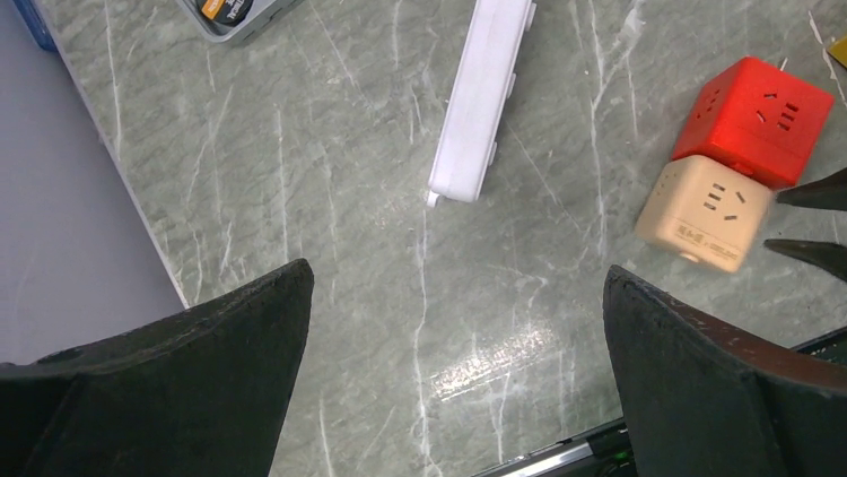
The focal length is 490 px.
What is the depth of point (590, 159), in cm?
35.2
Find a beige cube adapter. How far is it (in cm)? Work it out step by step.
Pixel: (706, 206)
Edge pixels: (654, 188), (754, 234)
Span in pixels = √((754 - 654)² + (234 - 188)²) = 110 px
True span ≈ 6.6 cm
Depth = focal length × true span / span in pixels = 490 × 6.6 / 110 = 29.4 cm
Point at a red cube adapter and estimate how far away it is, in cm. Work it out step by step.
Pixel: (759, 111)
Edge pixels: (734, 168), (780, 70)
Span in pixels = √((780 - 734)² + (168 - 70)²) = 108 px
True span ≈ 6.3 cm
Depth = focal length × true span / span in pixels = 490 × 6.3 / 108 = 28.6 cm
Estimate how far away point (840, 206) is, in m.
0.259
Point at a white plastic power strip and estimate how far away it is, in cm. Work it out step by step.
Pixel: (504, 14)
Edge pixels: (460, 65), (514, 80)
Span in pixels = √((514 - 460)² + (80 - 65)²) = 56 px
True span ≈ 3.2 cm
Depth = focal length × true span / span in pixels = 490 × 3.2 / 56 = 28.0 cm
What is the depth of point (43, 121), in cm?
35.7
